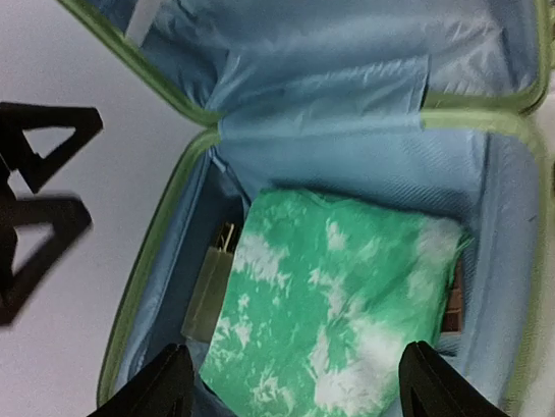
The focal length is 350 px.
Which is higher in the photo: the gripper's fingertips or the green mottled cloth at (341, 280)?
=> In the photo, the green mottled cloth at (341, 280) appears higher than the gripper's fingertips.
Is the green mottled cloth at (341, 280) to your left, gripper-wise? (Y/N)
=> N.
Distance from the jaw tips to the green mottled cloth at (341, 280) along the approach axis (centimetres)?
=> The green mottled cloth at (341, 280): 17.6 cm.
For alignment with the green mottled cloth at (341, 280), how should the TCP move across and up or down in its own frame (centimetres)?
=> Move 4.1 cm to the right and 12.6 cm down.
